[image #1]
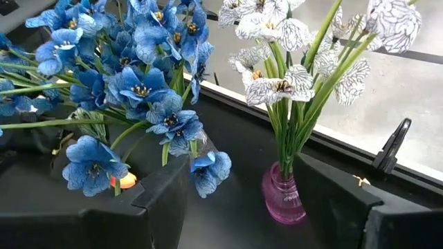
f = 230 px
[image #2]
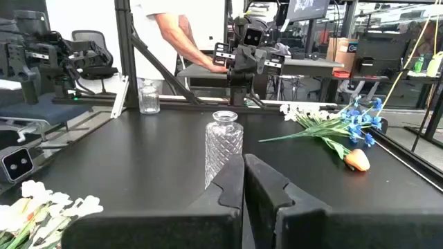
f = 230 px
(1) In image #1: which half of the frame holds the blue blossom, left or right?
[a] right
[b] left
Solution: b
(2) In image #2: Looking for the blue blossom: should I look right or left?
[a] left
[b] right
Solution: b
